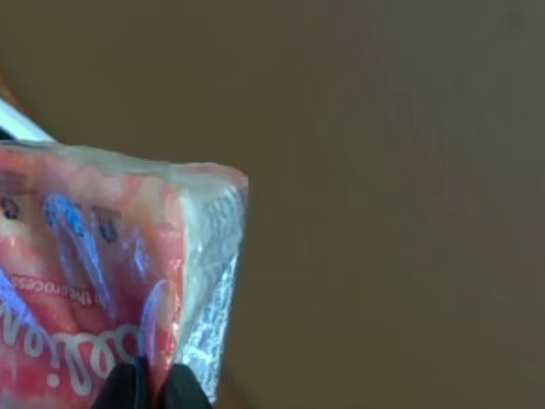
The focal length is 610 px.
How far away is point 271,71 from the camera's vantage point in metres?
0.251

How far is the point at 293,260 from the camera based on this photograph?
315mm

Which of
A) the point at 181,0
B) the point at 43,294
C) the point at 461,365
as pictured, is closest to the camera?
the point at 43,294

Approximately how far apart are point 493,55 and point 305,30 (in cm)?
6.7

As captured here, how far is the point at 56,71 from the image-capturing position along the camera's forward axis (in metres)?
0.265

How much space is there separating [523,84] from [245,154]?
112 millimetres

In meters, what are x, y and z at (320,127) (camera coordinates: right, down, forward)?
(0.019, -0.033, 0.264)

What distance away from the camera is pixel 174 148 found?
0.282 metres

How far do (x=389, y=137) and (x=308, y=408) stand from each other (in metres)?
0.203

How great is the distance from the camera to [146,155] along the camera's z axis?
287mm

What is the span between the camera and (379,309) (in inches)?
12.82

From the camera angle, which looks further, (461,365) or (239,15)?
(461,365)

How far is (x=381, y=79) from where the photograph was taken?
0.806 feet

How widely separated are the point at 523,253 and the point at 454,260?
0.090ft

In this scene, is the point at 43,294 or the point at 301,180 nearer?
the point at 43,294

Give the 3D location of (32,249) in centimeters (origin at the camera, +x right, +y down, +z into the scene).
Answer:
(-3.9, 0.7, 9.4)

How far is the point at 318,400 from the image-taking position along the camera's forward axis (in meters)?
0.385

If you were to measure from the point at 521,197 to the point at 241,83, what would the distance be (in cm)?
12.3

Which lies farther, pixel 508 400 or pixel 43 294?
pixel 508 400

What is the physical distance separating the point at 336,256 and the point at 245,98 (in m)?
0.095

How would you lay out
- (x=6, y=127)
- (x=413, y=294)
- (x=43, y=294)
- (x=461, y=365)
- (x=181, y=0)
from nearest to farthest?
(x=43, y=294) → (x=6, y=127) → (x=181, y=0) → (x=413, y=294) → (x=461, y=365)

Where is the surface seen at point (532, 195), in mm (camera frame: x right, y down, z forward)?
(103, -4, 269)

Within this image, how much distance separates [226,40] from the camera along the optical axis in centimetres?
24.4
